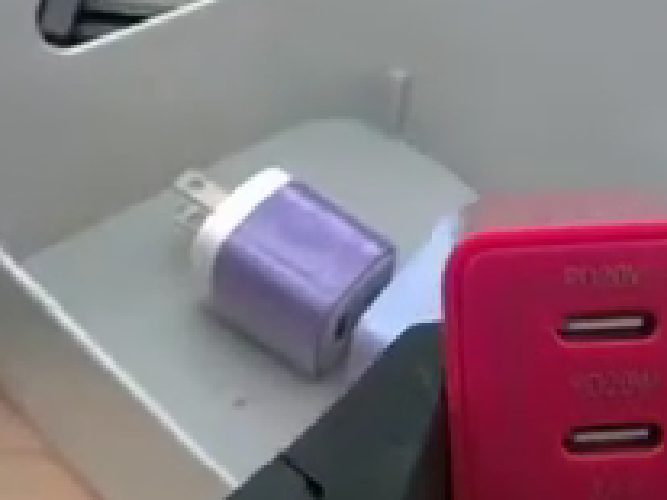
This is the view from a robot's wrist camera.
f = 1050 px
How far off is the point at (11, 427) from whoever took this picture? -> Around 22.6 cm
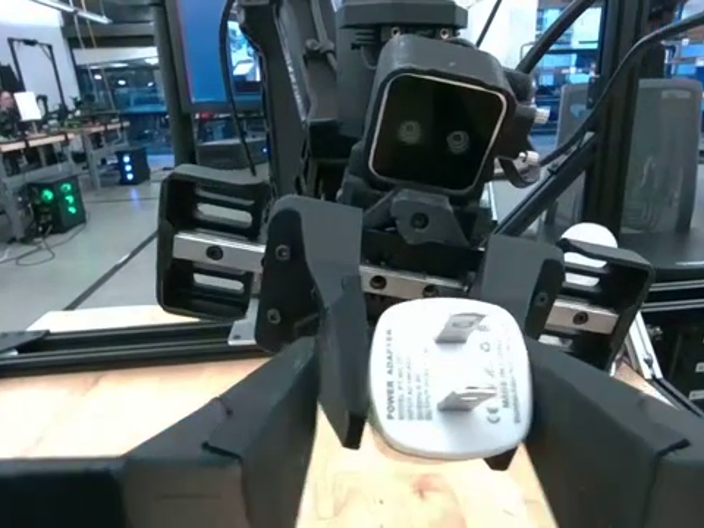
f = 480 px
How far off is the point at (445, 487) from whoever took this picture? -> Around 36.2 cm
